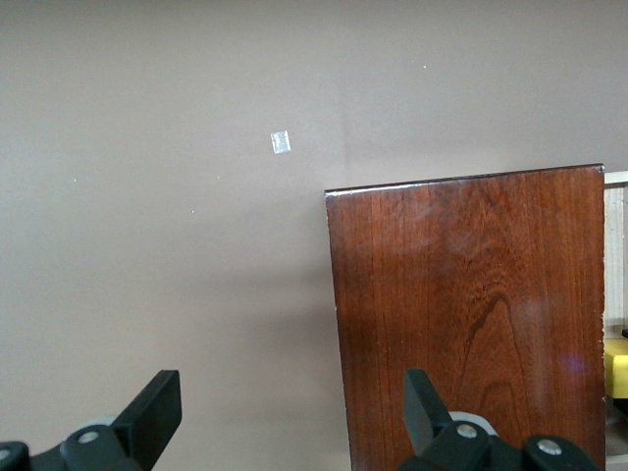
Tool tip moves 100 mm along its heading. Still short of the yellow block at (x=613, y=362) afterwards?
Yep

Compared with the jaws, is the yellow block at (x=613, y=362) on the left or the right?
Right

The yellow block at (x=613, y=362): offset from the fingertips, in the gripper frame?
Right 339 mm, down 96 mm and forward 248 mm

